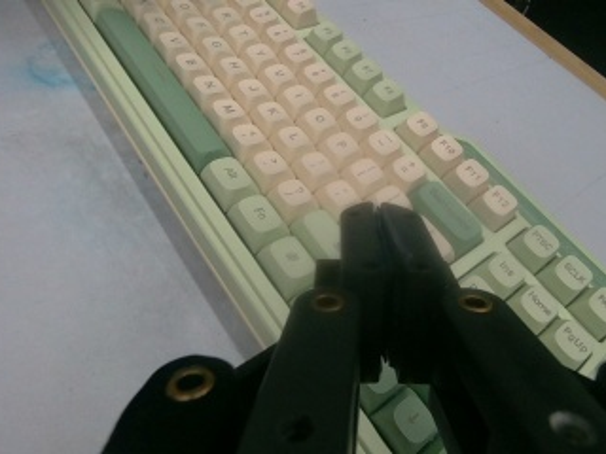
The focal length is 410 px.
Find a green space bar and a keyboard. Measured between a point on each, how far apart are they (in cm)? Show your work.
Green space bar: pixel (192, 133), depth ≈ 18.3 cm
Keyboard: pixel (281, 135), depth ≈ 19.5 cm
Gap across the image ≈ 3.8 cm
Depth gap = 19.5 − 18.3 = 1.2 cm
Distance = √(gap across the image² + depth gap²) = √(3.8² + 1.2²) = 4.0 cm
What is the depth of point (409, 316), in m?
0.080
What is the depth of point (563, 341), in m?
0.163
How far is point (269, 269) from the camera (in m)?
0.159
